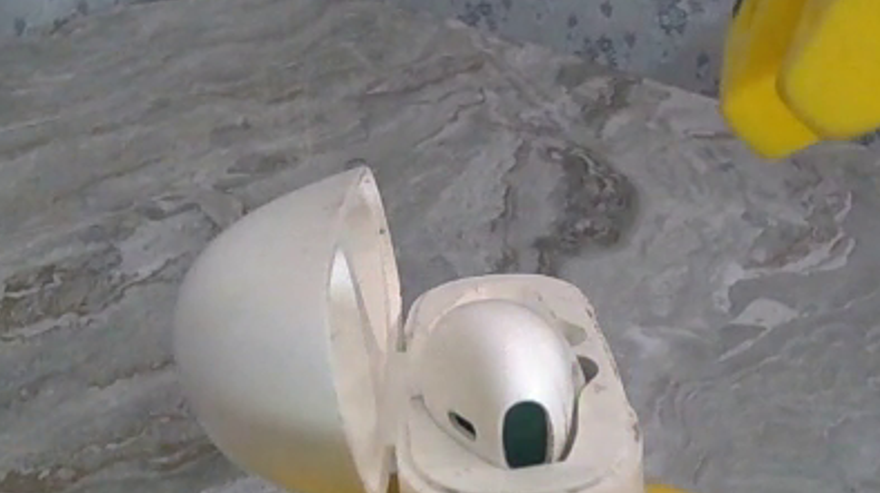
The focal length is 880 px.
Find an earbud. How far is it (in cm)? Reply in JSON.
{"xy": [496, 378], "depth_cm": 6.8}
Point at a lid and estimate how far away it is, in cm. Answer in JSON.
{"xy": [289, 302], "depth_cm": 6.5}
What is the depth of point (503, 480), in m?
0.065
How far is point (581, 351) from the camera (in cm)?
7.9
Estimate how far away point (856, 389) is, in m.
0.390
